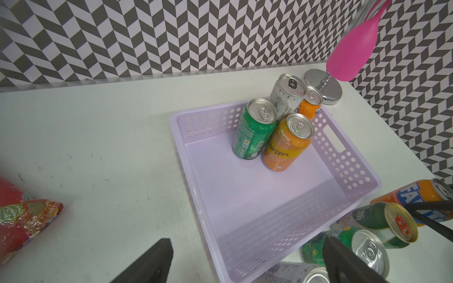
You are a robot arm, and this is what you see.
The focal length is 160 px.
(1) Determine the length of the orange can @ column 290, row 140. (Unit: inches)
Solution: about 4.7 in
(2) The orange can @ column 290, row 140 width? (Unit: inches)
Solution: about 2.3 in
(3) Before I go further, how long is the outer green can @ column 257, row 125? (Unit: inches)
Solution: about 4.7 in
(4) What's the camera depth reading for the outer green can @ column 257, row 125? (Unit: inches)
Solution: about 10.6 in
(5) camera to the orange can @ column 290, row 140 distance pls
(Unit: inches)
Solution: about 10.8 in
